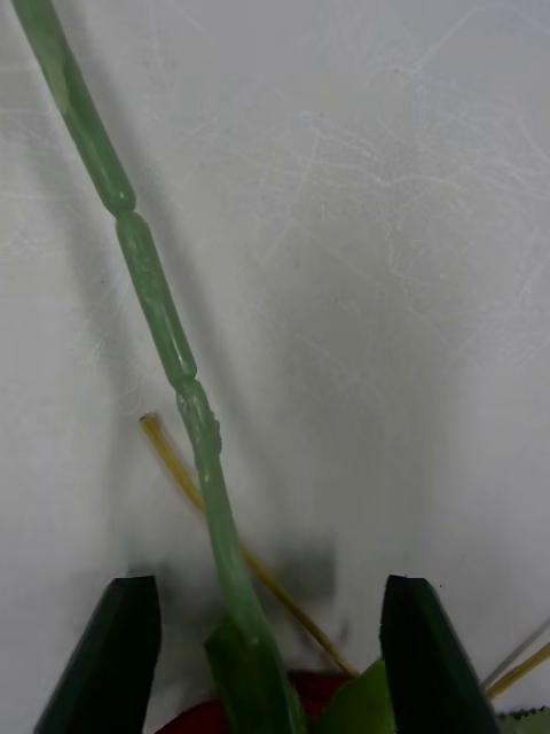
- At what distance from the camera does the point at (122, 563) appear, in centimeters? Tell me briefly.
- It's roughly 10.4 cm from the lens.
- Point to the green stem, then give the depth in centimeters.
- (162, 309), 9.1 cm
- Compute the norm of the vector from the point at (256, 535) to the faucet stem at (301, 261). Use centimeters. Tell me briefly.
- I'd need a view that shows the faucet stem, and this one doesn't.
